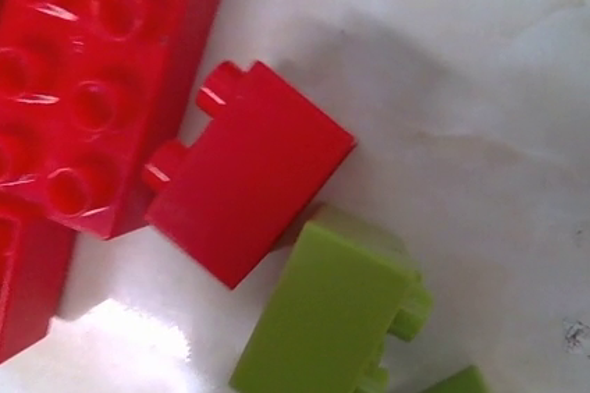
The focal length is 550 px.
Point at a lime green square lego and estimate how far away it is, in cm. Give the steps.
Pixel: (351, 290)
Edges: (273, 293), (382, 346)
Span in the image = √((382 - 273)² + (346 - 293)²) = 121 px
True span ≈ 1.9 cm
Distance from the camera = focal length × true span / span in the image = 550 × 1.9 / 121 = 8.6 cm
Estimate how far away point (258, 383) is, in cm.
9.1
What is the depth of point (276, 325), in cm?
8.8
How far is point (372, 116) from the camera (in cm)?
11.1
